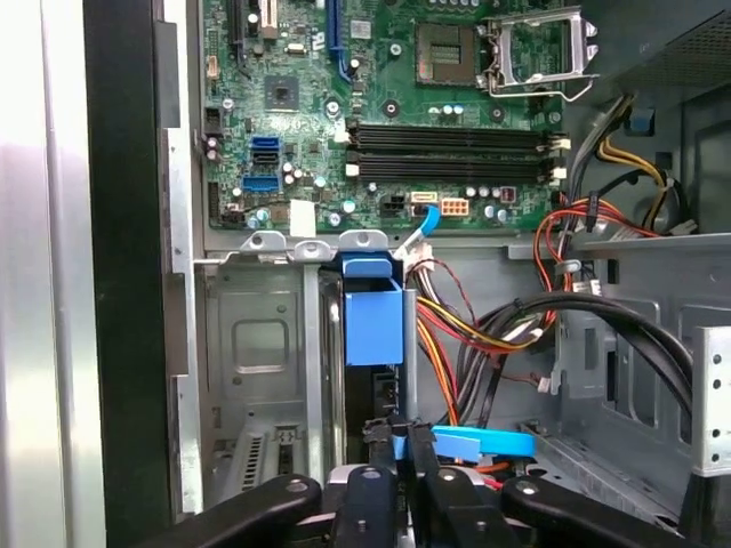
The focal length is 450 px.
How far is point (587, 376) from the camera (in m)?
0.28
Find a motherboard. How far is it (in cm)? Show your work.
Pixel: (346, 107)
Endpoints: (203, 117), (561, 117)
Size in pixels = 561 - 203 = 358 px
Physical size ≈ 24.3 cm
Depth = focal length · physical size / size in pixels = 450 · 24.3 / 358 = 30.5 cm
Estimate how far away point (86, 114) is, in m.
0.13
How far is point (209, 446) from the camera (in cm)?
26.6
